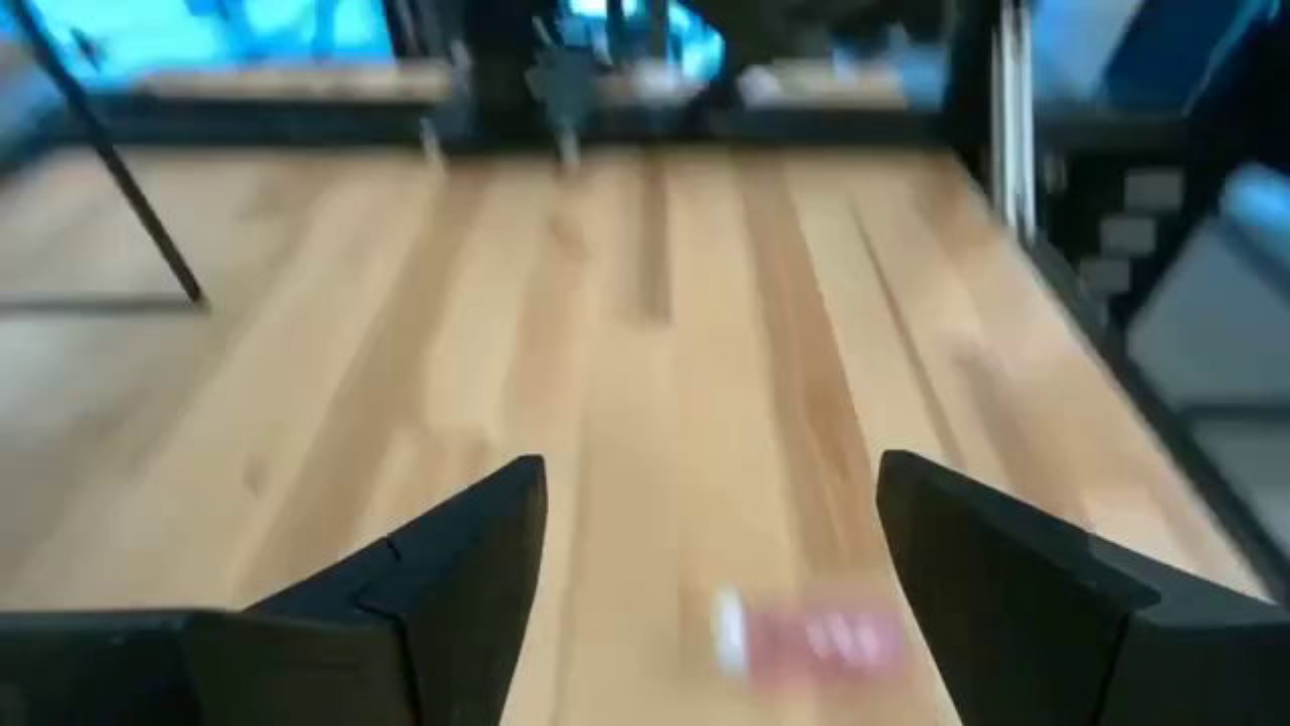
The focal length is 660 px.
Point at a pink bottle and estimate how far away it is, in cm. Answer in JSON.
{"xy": [817, 644], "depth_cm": 23.9}
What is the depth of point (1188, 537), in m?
0.272
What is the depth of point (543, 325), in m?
0.369
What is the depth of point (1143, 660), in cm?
5.6
